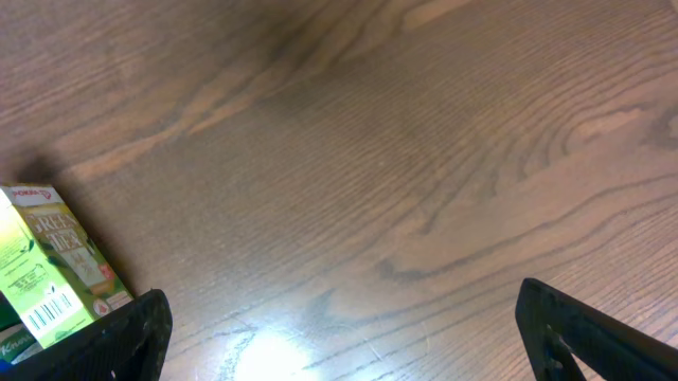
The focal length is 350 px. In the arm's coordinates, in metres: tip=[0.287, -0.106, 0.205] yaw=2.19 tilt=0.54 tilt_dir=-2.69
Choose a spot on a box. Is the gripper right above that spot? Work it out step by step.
Box: pixel (61, 287)
Where the gripper would land: (313, 252)
Gap right in the image ~ -0.175 m
Gap up in the image ~ -0.020 m
Image right, in the arm's axes = (cos(yaw), sin(yaw)) = (cos(2.19), sin(2.19)) = (-0.580, 0.814)
Image up, in the arm's axes = (-sin(yaw), cos(yaw)) = (-0.814, -0.580)
Move = gap right * image right + gap up * image up = -0.175 * (-0.580, 0.814) + (-0.020) * (-0.814, -0.580) = (0.118, -0.131) m
New position = tip + move = (0.287, -0.106) + (0.118, -0.131) = (0.405, -0.237) m
Distance to move = sqrt(0.118**2 + (-0.131)**2) = 0.176 m
Lined up (within 0.02 m)? 0.176 >= 0.02, so no
